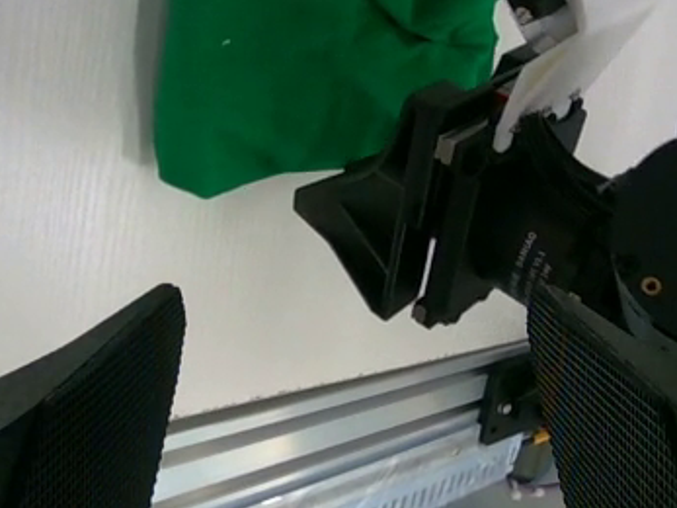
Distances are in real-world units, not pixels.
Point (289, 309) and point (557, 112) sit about 212 mm from each other.
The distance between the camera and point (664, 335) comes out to 172 mm.
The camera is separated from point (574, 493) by 121 mm.
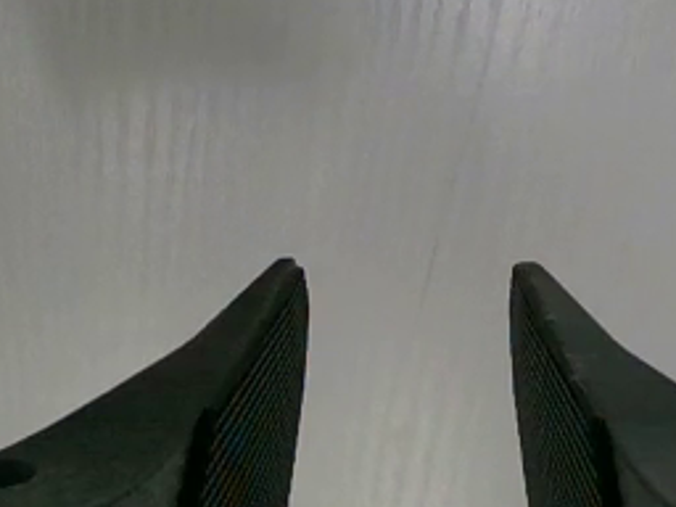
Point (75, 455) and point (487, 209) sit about 131 mm from each other.
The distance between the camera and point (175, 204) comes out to 192 mm.
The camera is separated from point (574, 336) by 114 mm.
